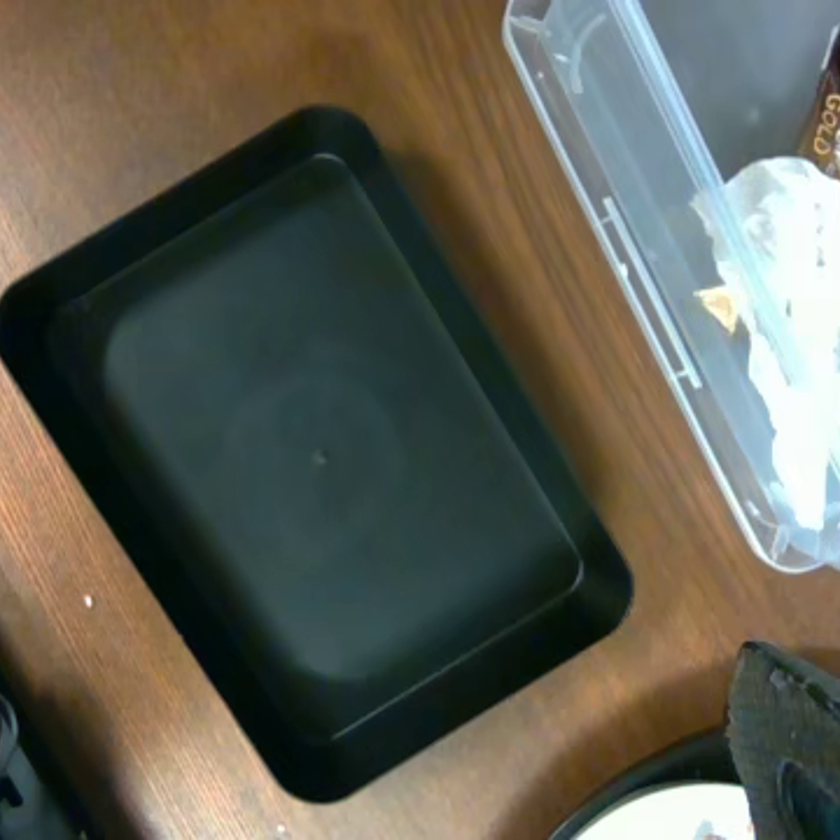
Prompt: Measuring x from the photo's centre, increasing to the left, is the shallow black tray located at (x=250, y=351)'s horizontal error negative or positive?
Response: positive

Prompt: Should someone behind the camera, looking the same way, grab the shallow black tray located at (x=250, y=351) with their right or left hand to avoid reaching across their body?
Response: left

